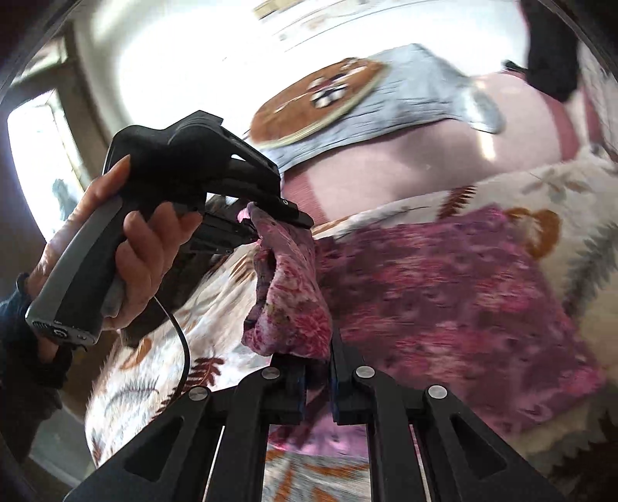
Prompt: Looking at this photo, is the purple-and-pink floral garment near (443, 278) or the spot at (476, 311) farther from where the picture was taken?
Response: the purple-and-pink floral garment near (443, 278)

Prompt: Looking at this photo, is the cream leaf-print blanket near (162, 370) or the pink pillow near (417, 170) farther from where the picture was taken?
Response: the pink pillow

Prompt: Looking at this photo, is the spot at (405, 133) or the spot at (274, 388) farther from where the picture was taken?
Response: the spot at (405, 133)

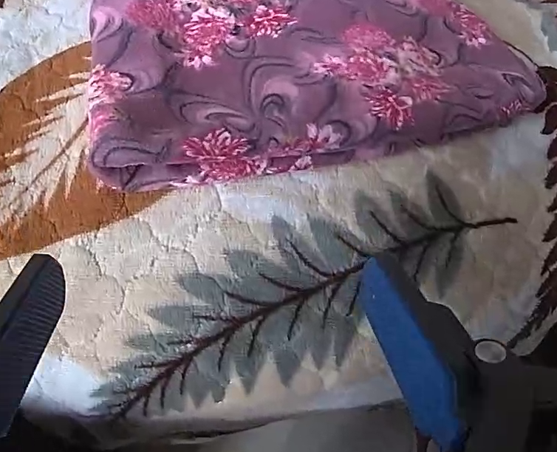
Prompt: Looking at this photo, is the spot at (488, 187) or the spot at (248, 369) farther from where the picture was taken?
Response: the spot at (488, 187)

Prompt: Looking at this photo, is the spot at (479, 210) or the spot at (153, 323) farther from where the picture was taken?
Response: the spot at (479, 210)

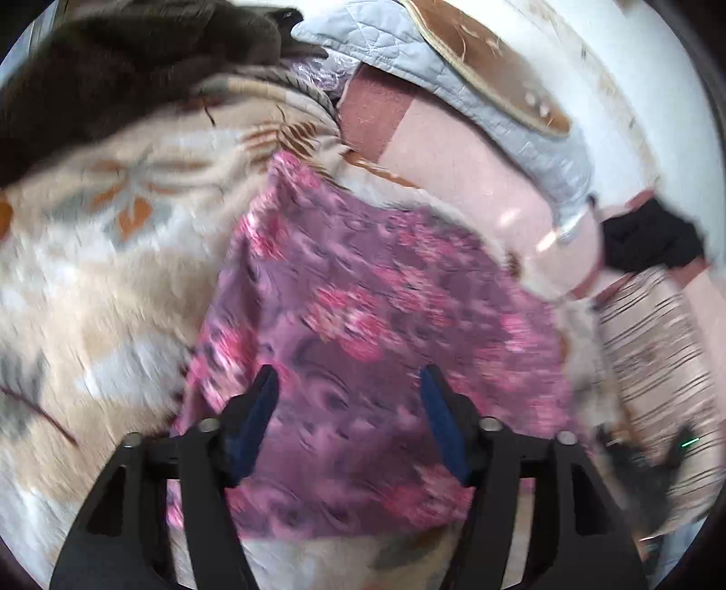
Prompt: Looking at this photo, is the blue-grey quilt near (470, 97) or the pink sheet near (477, 173) farther from where the picture was taken?
Response: the pink sheet

Prompt: Looking at this photo, is the spot at (151, 408) or the spot at (245, 173) farther from where the picture was taken?
Response: the spot at (245, 173)

